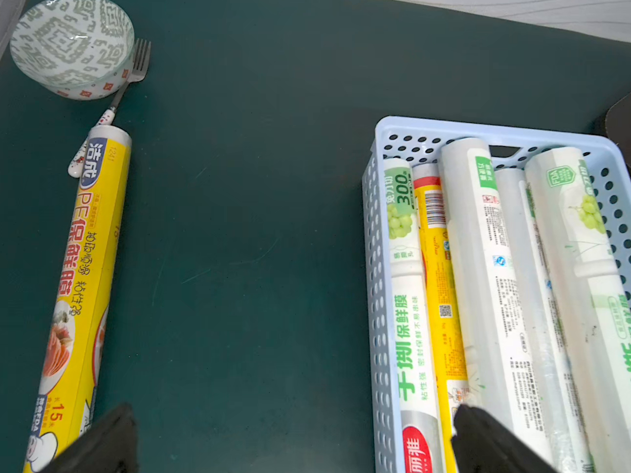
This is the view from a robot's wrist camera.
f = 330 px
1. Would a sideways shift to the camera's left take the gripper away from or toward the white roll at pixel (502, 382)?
Away from
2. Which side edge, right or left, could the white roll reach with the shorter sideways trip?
Right
